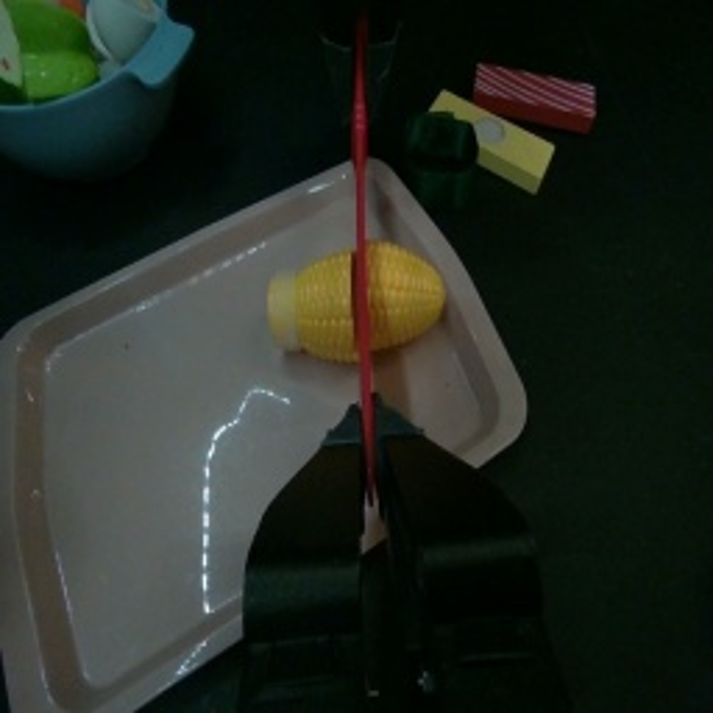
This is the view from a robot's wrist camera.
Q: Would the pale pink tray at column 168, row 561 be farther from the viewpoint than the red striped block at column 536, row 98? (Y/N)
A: N
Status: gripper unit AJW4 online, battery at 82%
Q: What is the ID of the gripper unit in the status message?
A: AJW4
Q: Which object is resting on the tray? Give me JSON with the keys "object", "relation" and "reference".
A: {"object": "toy corn", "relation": "on", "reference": "tray"}
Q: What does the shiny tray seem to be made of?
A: Plastic, by the look of it
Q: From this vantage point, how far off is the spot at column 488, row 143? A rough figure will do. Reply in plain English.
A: The z-distance from the camera to the spot at column 488, row 143 is 9 inches.
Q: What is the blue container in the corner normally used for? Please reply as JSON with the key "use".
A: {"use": "holding or serving food and other small items"}
